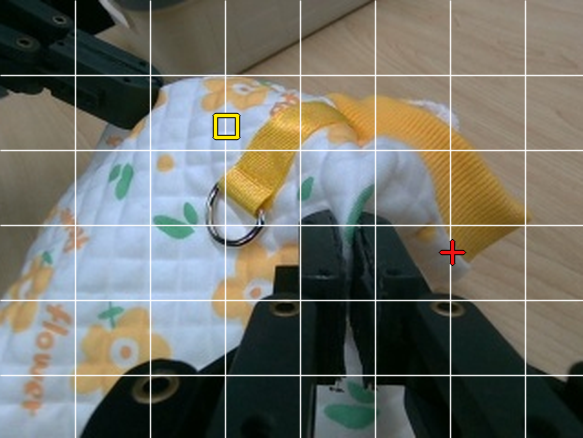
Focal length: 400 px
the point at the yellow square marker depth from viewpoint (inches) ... 5
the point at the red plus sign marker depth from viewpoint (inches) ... 5
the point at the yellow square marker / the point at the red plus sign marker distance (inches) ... 3
